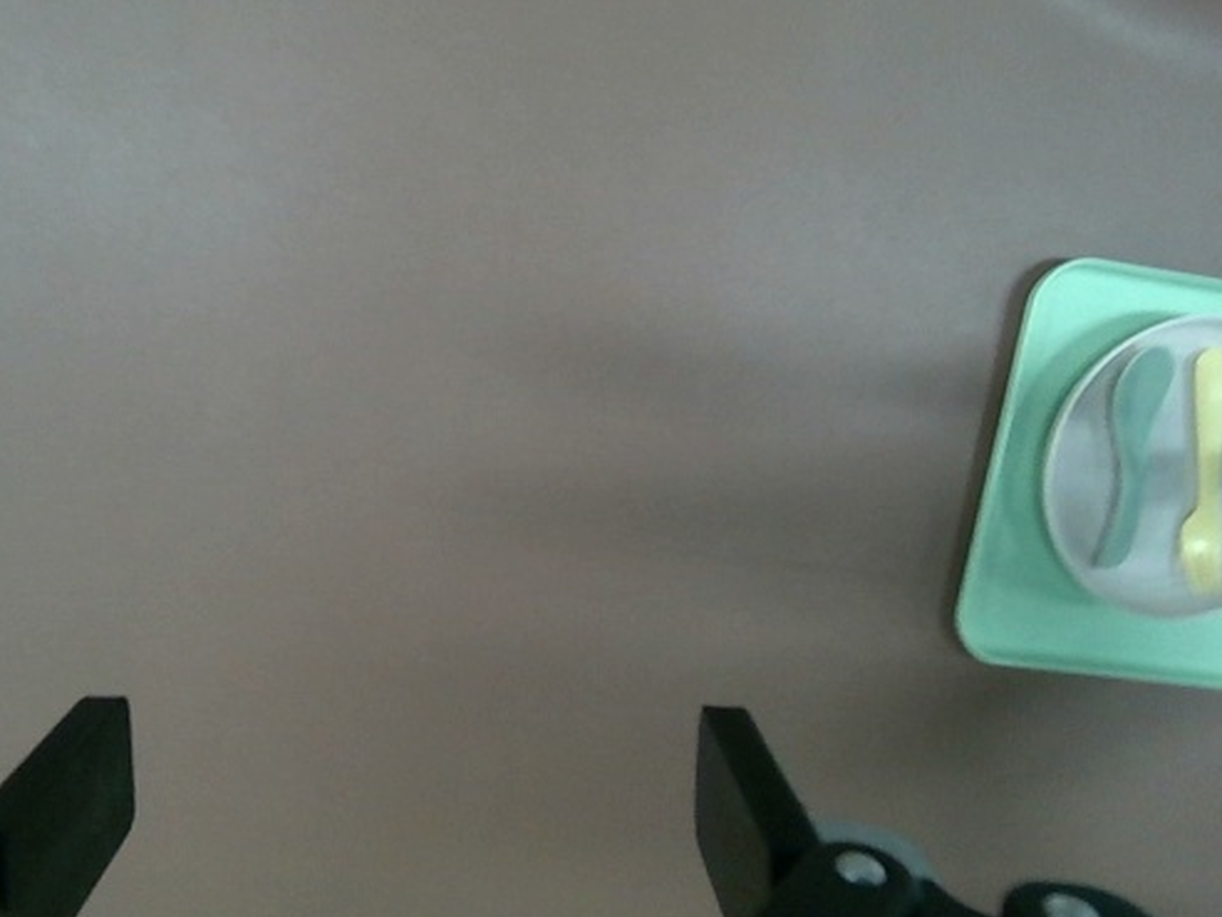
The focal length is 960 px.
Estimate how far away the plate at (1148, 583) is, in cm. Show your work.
True size ~ 18.5 cm
Opposite edges: (1151, 328), (1151, 613)
Apparent size = 613 - 328 = 285 px
Distance from the camera = focal length * true size / apparent size = 960 * 18.5 / 285 = 62.3 cm
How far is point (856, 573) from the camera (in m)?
0.61
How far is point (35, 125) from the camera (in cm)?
52.7
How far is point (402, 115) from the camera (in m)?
0.55
